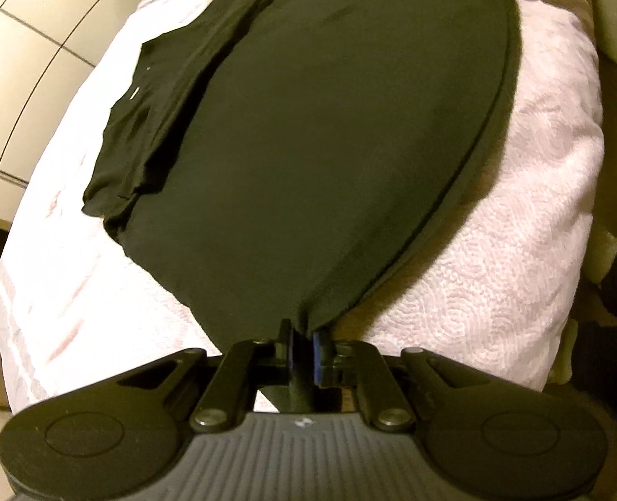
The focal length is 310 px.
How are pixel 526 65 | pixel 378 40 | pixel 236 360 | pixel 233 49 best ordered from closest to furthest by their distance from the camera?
pixel 236 360 → pixel 526 65 → pixel 378 40 → pixel 233 49

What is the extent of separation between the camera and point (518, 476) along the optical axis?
0.037 metres

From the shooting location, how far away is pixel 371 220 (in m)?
0.184

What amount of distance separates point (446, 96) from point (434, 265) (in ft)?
0.397

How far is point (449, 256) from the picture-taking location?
0.559 feet

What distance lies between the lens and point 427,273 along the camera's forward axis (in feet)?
0.571

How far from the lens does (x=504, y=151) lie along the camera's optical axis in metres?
0.168

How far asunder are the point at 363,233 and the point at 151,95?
0.467 metres

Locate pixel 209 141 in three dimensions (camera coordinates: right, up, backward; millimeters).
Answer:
(-108, 120, -315)

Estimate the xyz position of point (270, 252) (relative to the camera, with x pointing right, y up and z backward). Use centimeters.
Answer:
(-2.7, -0.1, -22.0)

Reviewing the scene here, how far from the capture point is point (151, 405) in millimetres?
62

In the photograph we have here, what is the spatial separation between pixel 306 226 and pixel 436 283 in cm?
9.4

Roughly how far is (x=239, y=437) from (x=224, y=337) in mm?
164

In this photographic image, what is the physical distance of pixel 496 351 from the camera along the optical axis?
0.149 m

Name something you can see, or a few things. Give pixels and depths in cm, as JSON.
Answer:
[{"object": "white textured bedspread", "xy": [498, 257], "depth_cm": 15.7}, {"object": "black garment", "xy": [310, 152], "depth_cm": 23.5}]

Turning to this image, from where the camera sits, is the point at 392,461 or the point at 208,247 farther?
the point at 208,247

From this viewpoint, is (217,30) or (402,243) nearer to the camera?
(402,243)

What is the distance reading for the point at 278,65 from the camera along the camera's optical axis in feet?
0.916
